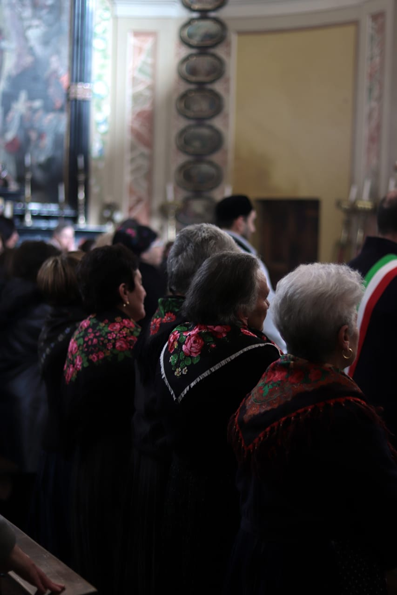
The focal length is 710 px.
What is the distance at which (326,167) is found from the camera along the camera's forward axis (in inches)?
399

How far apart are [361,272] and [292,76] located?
7675 mm

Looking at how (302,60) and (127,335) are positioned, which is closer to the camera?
(127,335)

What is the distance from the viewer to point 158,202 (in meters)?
10.8

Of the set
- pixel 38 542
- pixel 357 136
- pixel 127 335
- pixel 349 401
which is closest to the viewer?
pixel 349 401

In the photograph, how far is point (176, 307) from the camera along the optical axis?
94.6 inches

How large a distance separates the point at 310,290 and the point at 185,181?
9110 millimetres

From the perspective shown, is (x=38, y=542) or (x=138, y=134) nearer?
(x=38, y=542)

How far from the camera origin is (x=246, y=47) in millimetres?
10531

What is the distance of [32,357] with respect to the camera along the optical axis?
4328mm

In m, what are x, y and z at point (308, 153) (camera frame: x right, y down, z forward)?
(1.60, -2.10, 10.27)

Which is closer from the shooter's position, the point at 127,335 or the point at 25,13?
the point at 127,335

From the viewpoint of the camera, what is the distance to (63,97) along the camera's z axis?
34.3 feet

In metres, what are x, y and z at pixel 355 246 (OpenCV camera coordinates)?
(2.13, -0.69, 9.56)

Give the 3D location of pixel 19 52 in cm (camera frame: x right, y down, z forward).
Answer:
(-264, -362, 1042)

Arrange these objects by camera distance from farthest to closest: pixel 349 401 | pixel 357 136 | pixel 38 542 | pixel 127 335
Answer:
pixel 357 136, pixel 38 542, pixel 127 335, pixel 349 401

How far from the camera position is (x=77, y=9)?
10.3 m

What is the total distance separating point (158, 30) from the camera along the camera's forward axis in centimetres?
1069

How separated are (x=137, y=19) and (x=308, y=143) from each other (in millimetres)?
3232

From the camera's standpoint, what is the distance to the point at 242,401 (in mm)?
1866

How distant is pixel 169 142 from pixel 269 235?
2085 mm

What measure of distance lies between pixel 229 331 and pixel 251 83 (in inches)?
360

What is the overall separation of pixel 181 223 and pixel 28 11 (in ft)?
12.6
